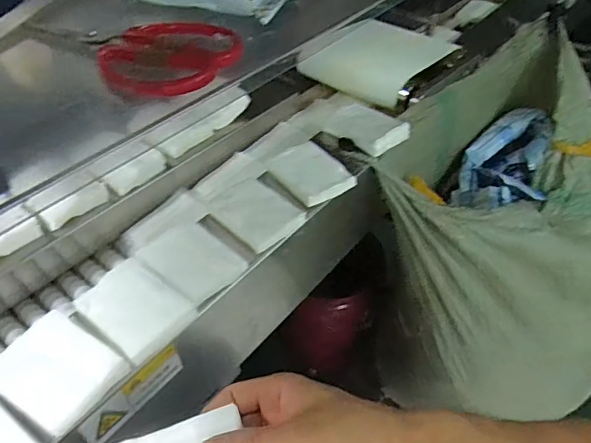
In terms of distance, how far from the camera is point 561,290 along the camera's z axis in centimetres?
78.8

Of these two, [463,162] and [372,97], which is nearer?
[372,97]

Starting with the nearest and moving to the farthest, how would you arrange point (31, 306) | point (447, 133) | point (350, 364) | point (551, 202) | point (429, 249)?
point (31, 306) < point (429, 249) < point (447, 133) < point (551, 202) < point (350, 364)

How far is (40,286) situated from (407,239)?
19.56 inches

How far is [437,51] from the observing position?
810mm

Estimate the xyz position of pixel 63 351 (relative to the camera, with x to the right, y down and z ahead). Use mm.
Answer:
(-201, 113, 414)

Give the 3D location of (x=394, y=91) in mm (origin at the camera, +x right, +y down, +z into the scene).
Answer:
(155, -205, 752)

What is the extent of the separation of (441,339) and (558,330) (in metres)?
0.199

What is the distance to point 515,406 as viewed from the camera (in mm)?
923

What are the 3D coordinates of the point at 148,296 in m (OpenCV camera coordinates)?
(-0.140, 0.071, 0.458)

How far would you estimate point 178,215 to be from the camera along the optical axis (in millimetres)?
614

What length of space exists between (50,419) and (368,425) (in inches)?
9.81

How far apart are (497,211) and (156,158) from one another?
0.492 meters

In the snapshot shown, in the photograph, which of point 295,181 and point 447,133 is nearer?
point 295,181

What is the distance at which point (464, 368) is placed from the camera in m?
0.884

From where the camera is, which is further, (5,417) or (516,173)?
(516,173)

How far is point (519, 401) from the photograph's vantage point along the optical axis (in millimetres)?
919

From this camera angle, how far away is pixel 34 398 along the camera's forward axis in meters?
0.388

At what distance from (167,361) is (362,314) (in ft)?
2.536

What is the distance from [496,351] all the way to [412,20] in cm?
62.4

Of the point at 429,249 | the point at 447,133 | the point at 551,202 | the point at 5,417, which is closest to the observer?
the point at 5,417

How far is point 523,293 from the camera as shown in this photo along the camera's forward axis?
782 millimetres

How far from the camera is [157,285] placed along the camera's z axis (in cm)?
46.5
